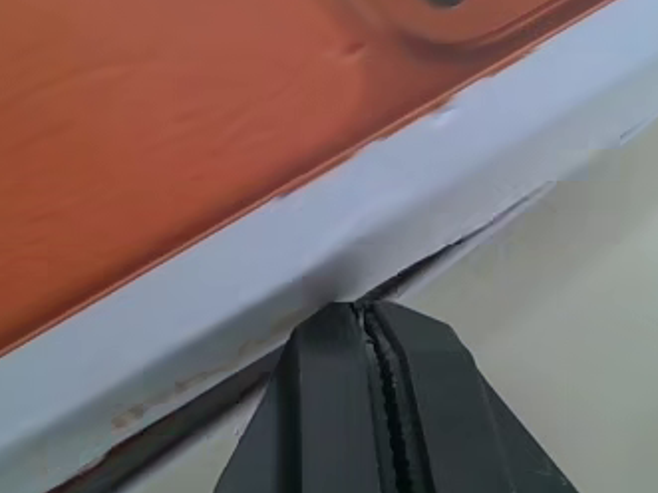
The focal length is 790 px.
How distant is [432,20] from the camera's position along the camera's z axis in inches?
4.12

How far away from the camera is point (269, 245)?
92mm

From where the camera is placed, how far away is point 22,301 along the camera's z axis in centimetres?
8.7

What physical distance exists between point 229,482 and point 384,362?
2.0cm

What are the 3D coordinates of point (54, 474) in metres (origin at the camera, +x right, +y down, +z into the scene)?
(-0.033, 0.028, 0.092)

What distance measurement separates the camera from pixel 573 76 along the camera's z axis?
103 mm

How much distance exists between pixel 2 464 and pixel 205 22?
0.196ft

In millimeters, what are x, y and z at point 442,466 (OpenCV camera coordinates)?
(9, 18, 66)

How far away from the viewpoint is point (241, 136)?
0.317 feet

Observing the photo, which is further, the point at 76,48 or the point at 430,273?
the point at 430,273

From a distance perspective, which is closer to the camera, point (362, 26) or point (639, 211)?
point (362, 26)

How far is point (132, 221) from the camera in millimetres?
91

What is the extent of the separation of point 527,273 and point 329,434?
0.081 m

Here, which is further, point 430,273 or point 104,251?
point 430,273

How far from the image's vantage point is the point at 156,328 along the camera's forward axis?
0.088 meters

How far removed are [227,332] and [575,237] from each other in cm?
7.7

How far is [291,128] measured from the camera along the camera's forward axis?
0.097m

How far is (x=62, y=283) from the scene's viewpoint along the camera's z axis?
88mm

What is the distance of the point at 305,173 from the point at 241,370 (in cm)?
2.7

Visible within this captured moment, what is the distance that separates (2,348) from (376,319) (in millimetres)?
41

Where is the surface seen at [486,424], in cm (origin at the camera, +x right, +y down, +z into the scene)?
(1.4, 1.6, 7.0)
